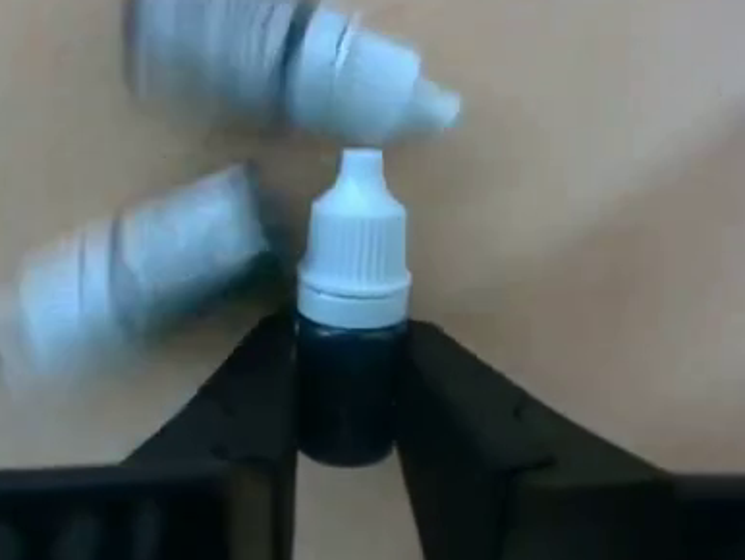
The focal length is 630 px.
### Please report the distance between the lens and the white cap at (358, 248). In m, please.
0.09 meters

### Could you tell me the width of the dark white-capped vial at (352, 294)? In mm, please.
16 millimeters

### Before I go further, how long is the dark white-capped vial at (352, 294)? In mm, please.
46 millimeters

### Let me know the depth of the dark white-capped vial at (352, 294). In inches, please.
3 inches

